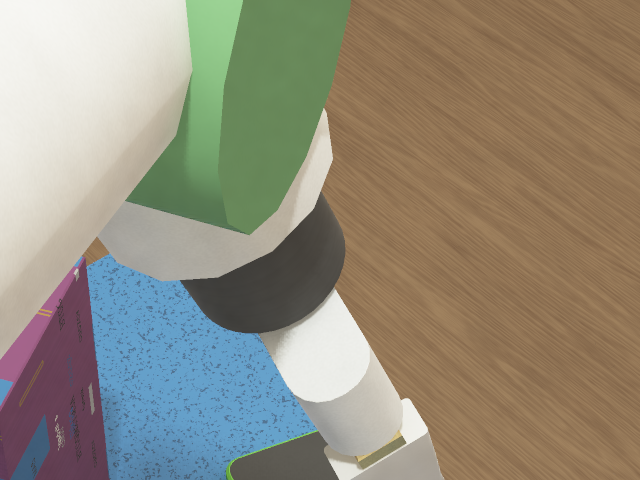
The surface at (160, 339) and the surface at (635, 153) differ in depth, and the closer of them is the surface at (160, 339).
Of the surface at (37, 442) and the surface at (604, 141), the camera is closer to the surface at (37, 442).
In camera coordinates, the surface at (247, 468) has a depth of 85.9 cm.
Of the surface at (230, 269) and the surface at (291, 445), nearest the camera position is the surface at (230, 269).
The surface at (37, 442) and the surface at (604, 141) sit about 153.3 cm from each other.
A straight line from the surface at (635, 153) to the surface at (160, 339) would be 130.8 cm long.
